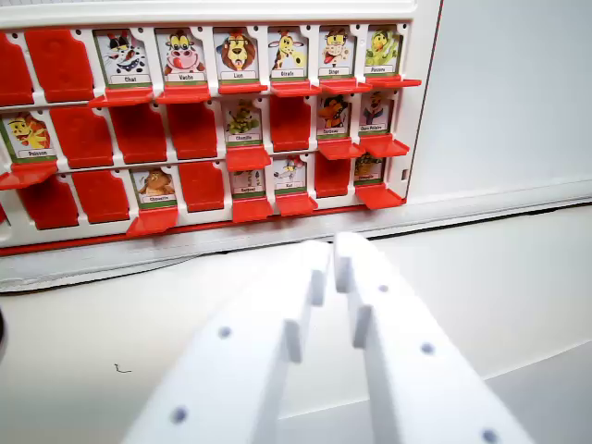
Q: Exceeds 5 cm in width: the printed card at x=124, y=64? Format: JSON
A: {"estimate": false}
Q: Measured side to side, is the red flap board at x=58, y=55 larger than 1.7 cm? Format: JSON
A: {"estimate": true}
